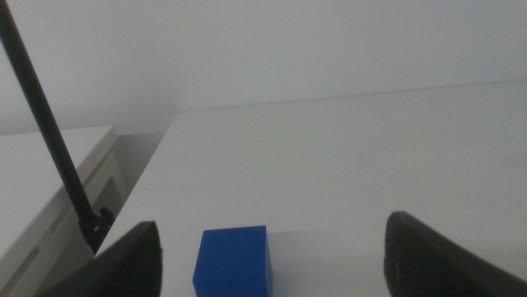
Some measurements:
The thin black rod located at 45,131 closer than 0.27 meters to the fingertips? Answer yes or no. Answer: no
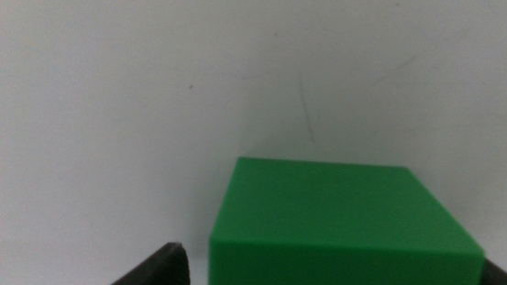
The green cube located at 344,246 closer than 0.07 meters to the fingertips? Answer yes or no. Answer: yes
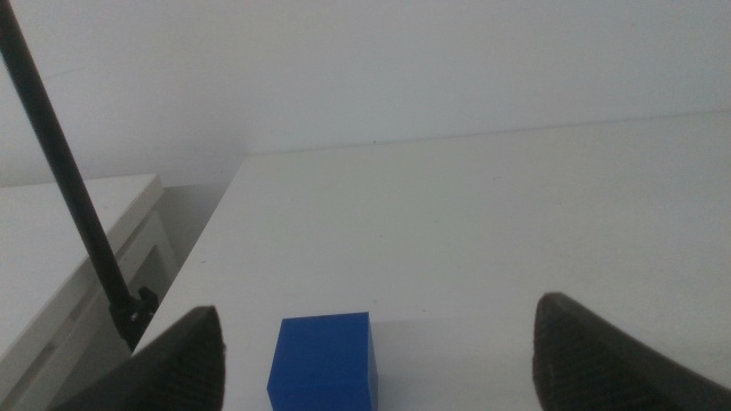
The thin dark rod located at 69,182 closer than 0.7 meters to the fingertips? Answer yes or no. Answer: yes
